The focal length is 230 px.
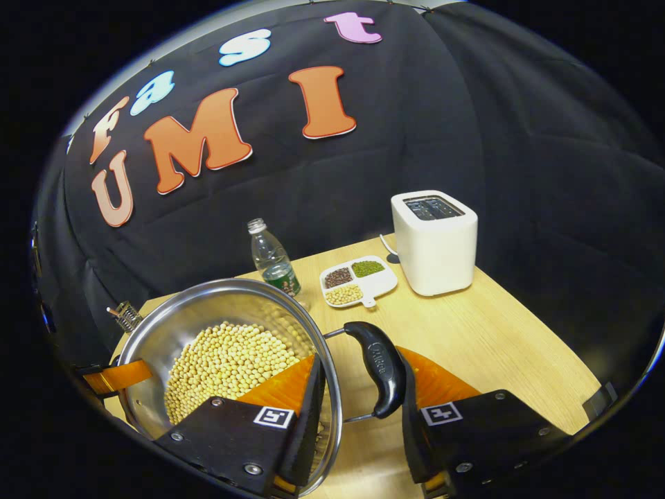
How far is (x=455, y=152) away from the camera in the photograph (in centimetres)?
63.7

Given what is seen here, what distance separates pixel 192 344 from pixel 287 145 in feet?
2.039

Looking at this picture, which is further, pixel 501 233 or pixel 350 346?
pixel 501 233

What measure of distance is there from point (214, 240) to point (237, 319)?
545mm

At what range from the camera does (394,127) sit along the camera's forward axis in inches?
23.50

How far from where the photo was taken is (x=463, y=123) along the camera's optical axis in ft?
1.897

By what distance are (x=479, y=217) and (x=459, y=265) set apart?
0.605 metres

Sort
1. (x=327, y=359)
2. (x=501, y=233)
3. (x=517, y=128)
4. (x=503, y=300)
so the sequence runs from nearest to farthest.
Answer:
(x=327, y=359) < (x=503, y=300) < (x=517, y=128) < (x=501, y=233)

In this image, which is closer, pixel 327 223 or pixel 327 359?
pixel 327 359

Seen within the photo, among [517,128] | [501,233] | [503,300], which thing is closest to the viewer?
[503,300]

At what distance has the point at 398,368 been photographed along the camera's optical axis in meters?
0.102

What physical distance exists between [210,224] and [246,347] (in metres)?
0.584

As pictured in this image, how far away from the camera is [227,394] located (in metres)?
0.160

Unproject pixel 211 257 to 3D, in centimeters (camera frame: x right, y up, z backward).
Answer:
(-43.2, -2.9, -70.6)

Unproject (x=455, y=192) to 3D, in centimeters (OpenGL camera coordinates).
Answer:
(45.6, 24.9, -71.6)

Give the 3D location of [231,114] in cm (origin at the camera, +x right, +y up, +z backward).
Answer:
(-32.4, 46.7, -50.3)

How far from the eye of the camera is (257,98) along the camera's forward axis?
497 millimetres

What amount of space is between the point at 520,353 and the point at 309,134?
30.42 inches

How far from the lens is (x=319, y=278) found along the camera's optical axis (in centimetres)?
55.7

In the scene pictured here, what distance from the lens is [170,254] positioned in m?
0.660

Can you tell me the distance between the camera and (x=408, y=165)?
0.668m

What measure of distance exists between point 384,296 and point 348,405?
0.256 m

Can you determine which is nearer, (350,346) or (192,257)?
(350,346)
